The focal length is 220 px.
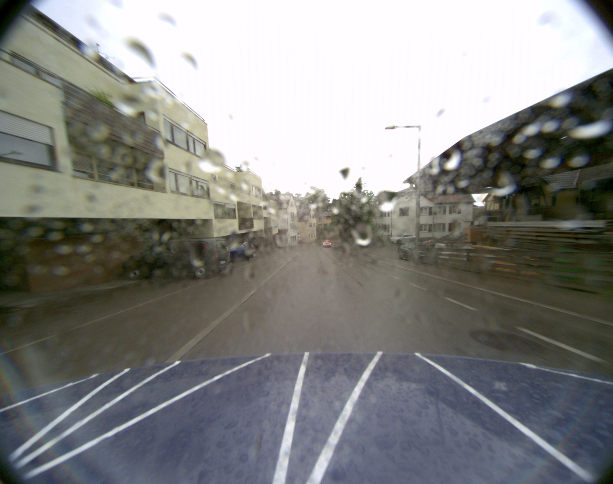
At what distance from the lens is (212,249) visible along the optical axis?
959 cm

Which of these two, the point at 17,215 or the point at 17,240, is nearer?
the point at 17,215

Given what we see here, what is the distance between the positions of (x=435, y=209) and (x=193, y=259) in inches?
1328

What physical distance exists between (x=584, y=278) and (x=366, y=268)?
8.11 metres

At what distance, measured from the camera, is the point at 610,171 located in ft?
59.3

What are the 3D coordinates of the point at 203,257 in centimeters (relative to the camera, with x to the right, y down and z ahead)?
(-461, 57, 954)

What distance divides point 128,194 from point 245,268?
6707 millimetres

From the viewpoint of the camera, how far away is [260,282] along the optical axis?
29.5 ft

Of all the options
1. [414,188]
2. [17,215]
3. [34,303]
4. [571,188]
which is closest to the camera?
[17,215]

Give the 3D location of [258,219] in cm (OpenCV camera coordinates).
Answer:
(-589, -296, 2597)

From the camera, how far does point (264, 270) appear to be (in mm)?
12644

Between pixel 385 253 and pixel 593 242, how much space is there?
1550 cm

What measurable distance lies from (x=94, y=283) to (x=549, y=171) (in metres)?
27.2

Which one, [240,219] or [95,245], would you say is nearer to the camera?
[95,245]

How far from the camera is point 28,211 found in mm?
5844

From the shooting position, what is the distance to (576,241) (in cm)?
859

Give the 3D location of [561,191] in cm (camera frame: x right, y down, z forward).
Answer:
(2368, -499, 2012)

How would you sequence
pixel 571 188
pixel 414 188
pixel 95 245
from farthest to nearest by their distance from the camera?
pixel 414 188 → pixel 571 188 → pixel 95 245

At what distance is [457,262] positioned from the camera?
10.3m

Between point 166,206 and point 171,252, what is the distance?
291 cm

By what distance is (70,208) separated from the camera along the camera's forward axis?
6.79 metres

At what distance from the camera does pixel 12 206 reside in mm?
5537
